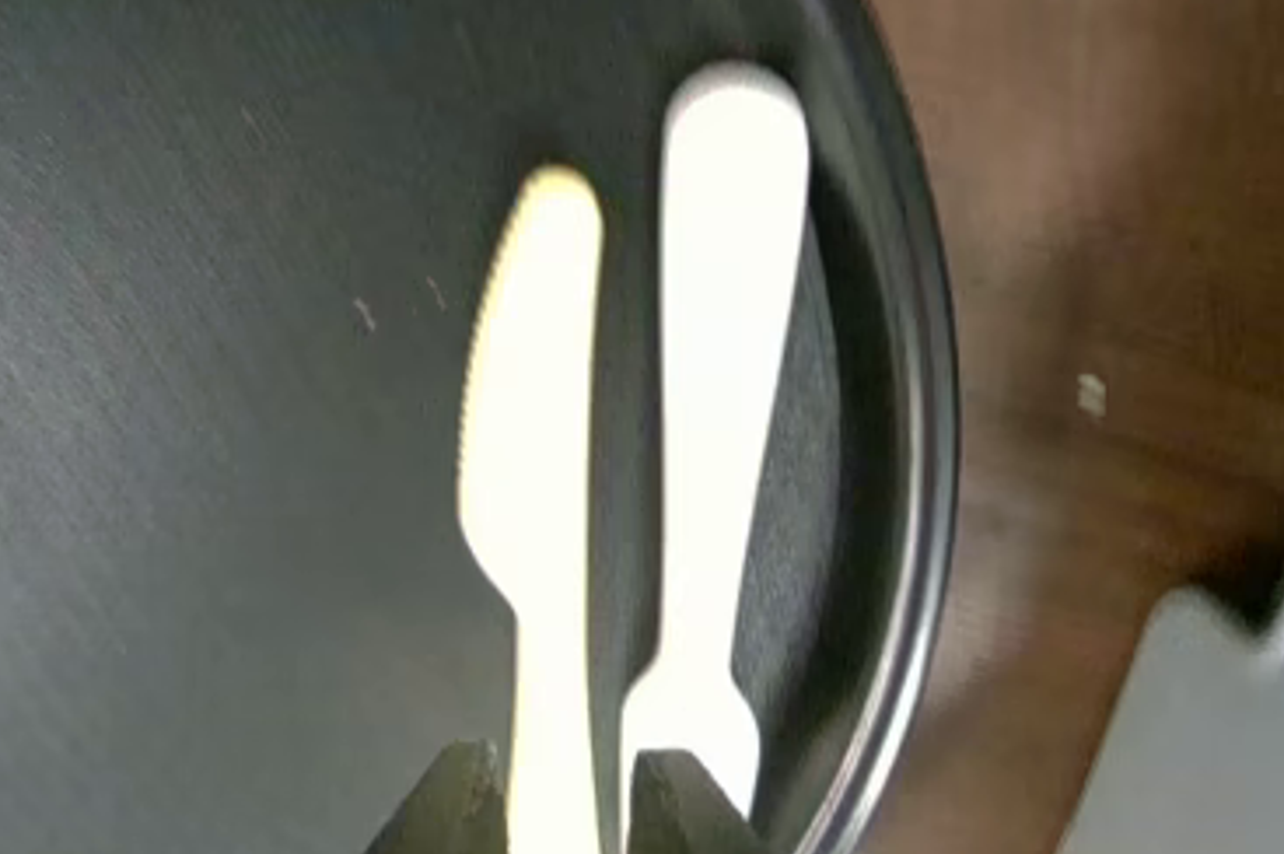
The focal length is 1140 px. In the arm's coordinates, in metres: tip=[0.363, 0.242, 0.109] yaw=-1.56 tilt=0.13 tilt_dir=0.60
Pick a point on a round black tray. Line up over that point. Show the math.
Round black tray: at (26, 85)
Spot straight below the gripper: (613, 393)
Offset right in the picture ≈ -0.100 m
Offset up in the picture ≈ 0.051 m
Picture right, in the arm's axes = (cos(yaw), sin(yaw)) = (cos(-1.56), sin(-1.56)) = (0.011, -1.000)
Picture up, in the arm's axes = (-sin(yaw), cos(yaw)) = (1.000, 0.011)
Move = offset right × picture right + offset up × picture up = -0.100 × (0.011, -1.000) + 0.051 × (1.000, 0.011) = (0.050, 0.101) m
New position = tip + move = (0.363, 0.242) + (0.050, 0.101) = (0.413, 0.343) m
Distance to move = √(0.050² + 0.101²) = 0.113 m
Lined up before the move (within 0.02 m)? 0.113 ≥ 0.02, so no
